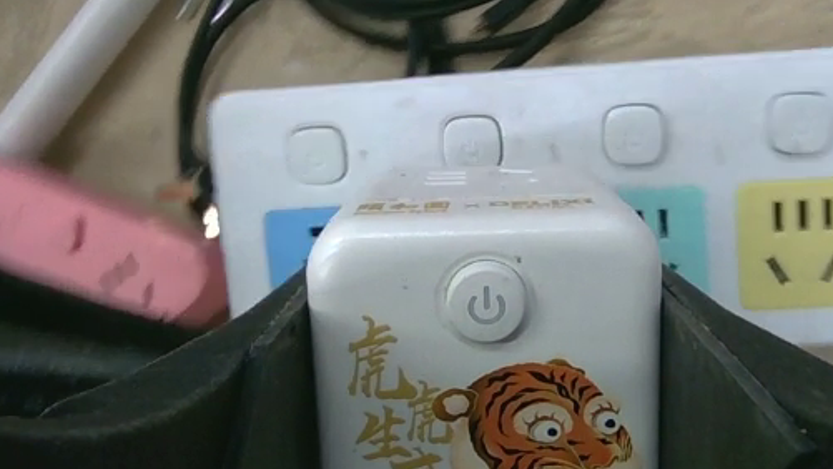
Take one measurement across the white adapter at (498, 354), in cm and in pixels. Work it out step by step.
Actual size ≈ 5.4 cm
Edge pixels: (315, 362), (659, 348)
Apparent size = sqrt((659 - 315)^2 + (362 - 348)^2) = 344 px
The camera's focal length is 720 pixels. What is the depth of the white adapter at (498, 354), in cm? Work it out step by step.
Distance from the camera = focal length * actual size / apparent size = 720 * 5.4 / 344 = 11.3 cm
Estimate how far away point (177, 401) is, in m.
0.079
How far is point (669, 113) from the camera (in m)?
0.175
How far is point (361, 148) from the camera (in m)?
0.184
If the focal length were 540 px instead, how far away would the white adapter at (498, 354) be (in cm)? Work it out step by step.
Distance from the camera = focal length * actual size / apparent size = 540 * 5.4 / 344 = 8.5 cm
